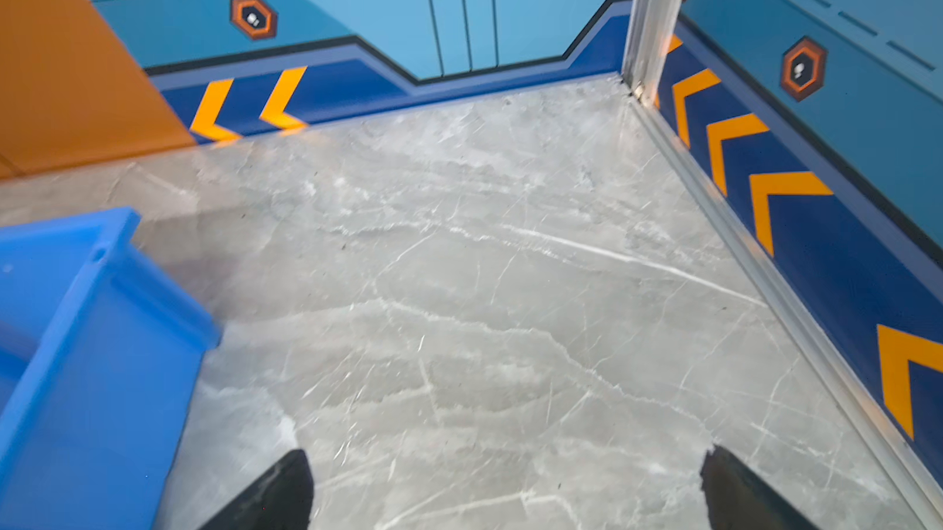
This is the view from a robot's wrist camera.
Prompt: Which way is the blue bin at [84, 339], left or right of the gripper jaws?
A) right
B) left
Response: B) left

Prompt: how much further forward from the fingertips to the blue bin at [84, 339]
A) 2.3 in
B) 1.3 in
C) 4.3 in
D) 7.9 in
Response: C) 4.3 in

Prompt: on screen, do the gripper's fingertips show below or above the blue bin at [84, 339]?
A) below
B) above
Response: A) below

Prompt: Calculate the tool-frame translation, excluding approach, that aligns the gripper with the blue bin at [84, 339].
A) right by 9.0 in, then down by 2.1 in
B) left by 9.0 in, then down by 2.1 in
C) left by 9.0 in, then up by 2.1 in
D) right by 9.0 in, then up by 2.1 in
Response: B) left by 9.0 in, then down by 2.1 in

